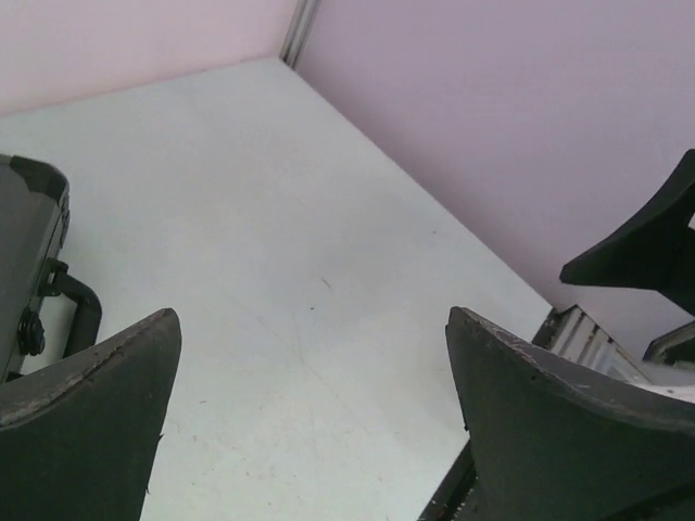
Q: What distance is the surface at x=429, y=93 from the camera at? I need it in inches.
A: 32.2 in.
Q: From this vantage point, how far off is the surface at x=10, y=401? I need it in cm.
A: 7.4 cm.
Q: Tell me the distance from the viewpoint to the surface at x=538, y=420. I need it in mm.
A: 91 mm.
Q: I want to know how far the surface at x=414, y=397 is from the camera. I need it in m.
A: 0.588 m.
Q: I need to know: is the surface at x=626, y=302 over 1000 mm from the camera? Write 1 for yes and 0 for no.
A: 0
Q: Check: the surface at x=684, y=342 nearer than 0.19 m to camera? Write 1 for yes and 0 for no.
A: 0
